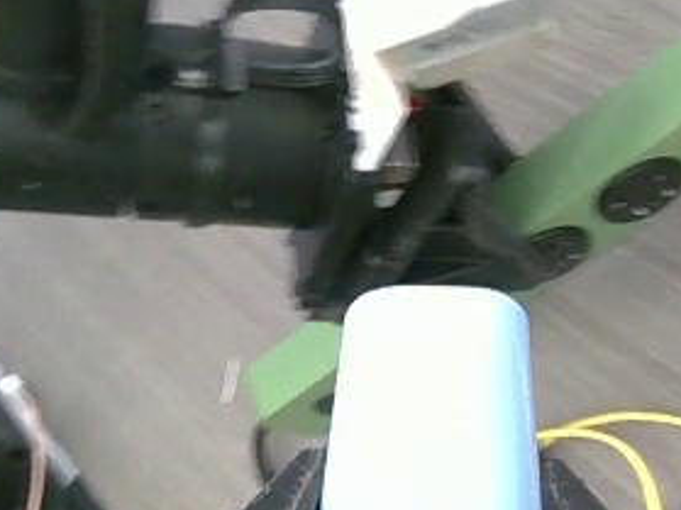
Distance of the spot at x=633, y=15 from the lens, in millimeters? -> About 453 mm.
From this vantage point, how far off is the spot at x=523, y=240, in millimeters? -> It's about 344 mm away.
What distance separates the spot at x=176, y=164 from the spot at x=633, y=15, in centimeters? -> Straight line: 26.9 cm.
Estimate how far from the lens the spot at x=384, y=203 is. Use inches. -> The camera is 11.5 in from the spot at x=384, y=203.
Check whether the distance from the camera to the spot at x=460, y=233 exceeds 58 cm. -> No
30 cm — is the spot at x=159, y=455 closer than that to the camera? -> No
